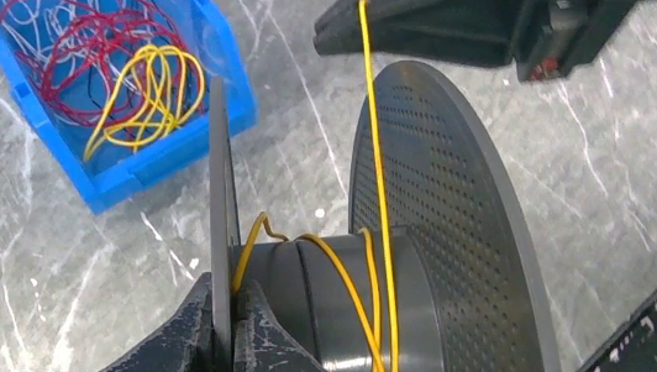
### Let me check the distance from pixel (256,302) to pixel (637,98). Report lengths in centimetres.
About 53.3 centimetres.

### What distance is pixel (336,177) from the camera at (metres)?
About 0.468 metres.

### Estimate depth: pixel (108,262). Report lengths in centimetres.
About 40.9 centimetres.

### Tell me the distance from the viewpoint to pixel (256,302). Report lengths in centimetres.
About 11.6 centimetres.

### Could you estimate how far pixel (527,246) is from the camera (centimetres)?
About 12.1 centimetres.

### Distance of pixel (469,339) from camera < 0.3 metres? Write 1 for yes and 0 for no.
1

